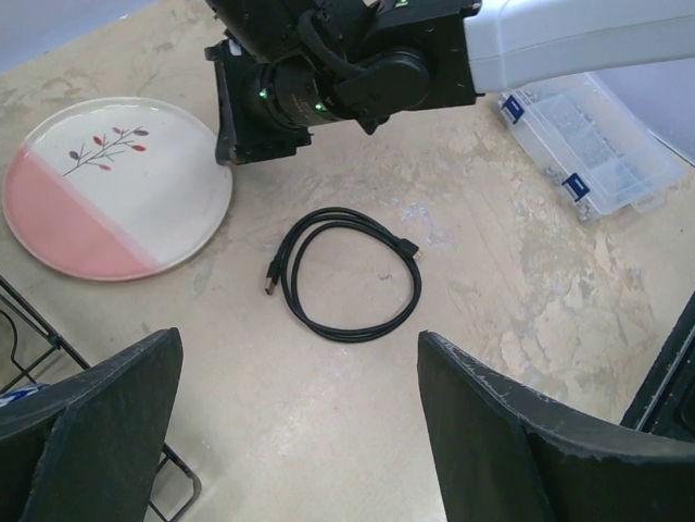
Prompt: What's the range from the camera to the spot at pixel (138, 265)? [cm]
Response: 41.9 centimeters

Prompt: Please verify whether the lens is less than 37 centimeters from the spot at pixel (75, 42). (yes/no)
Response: no

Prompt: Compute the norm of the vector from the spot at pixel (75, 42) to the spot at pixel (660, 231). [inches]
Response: 28.3 inches

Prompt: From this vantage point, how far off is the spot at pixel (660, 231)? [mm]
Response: 573 millimeters

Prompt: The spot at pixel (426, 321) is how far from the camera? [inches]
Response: 18.0 inches

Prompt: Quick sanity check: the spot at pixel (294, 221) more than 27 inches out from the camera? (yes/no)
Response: no

